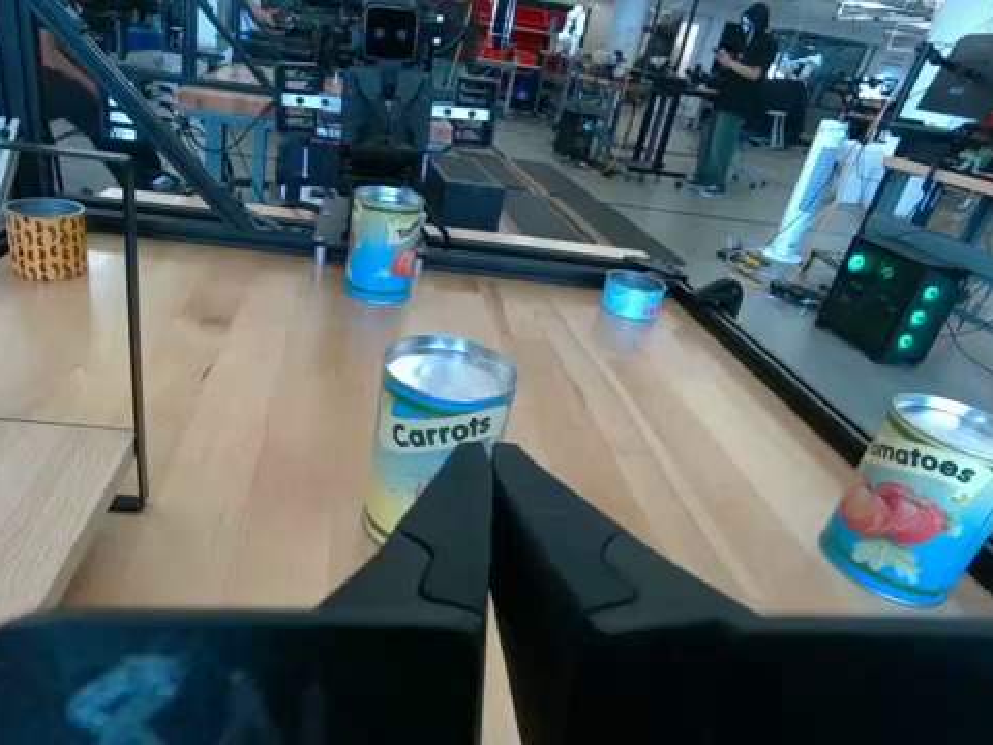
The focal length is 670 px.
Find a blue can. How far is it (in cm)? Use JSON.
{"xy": [387, 218], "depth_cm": 61.7}
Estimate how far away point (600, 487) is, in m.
0.430
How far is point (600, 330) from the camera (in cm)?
67.1
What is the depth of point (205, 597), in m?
0.304
